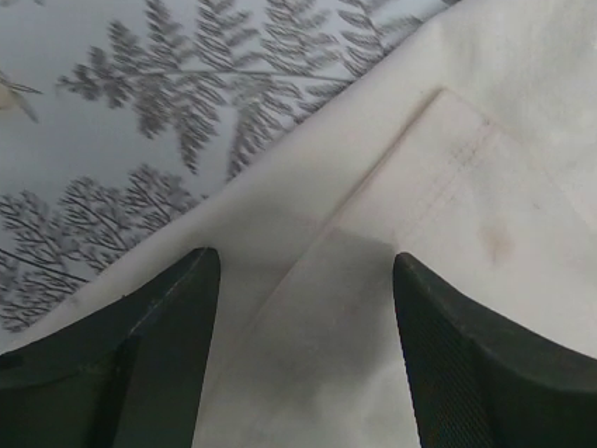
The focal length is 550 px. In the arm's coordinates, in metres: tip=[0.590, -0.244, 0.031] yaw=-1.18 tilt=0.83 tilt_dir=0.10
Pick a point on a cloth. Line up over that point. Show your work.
Cloth: pixel (99, 30)
Spot straight below the gripper: (288, 255)
Offset right in the image: about -0.050 m
Offset up in the image: about 0.062 m
Image right, in the arm's axes = (cos(yaw), sin(yaw)) = (cos(-1.18), sin(-1.18)) = (0.381, -0.925)
Image up, in the arm's axes = (-sin(yaw), cos(yaw)) = (0.925, 0.381)
Move = offset right * image right + offset up * image up = -0.050 * (0.381, -0.925) + 0.062 * (0.925, 0.381) = (0.038, 0.070) m
Target = tip + move = (0.590, -0.244) + (0.038, 0.070) = (0.628, -0.174) m
Distance to move = sqrt(0.038^2 + 0.070^2) = 0.080 m
Lined up to begin with (within 0.02 m)? 0.080 >= 0.02, so no
